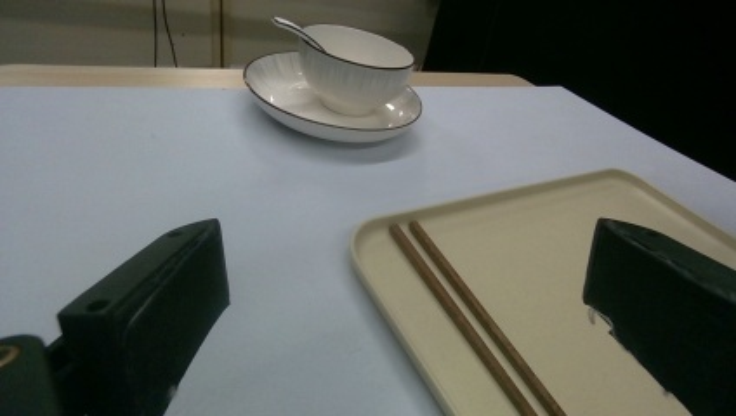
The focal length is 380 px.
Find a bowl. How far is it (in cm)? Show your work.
Location: (358, 71)
Edge pixels: (301, 59), (405, 85)
Apparent size = sqrt((405 - 301)^2 + (85 - 59)^2) = 107 px
Real size ≈ 10.1 cm
Depth = focal length * real size / apparent size = 380 * 10.1 / 107 = 35.9 cm
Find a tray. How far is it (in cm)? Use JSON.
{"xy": [512, 236], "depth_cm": 30.4}
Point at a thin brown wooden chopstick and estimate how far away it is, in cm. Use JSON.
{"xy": [431, 247], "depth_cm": 26.6}
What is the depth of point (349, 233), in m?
0.27
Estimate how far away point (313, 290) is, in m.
0.23
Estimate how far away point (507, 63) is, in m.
1.28
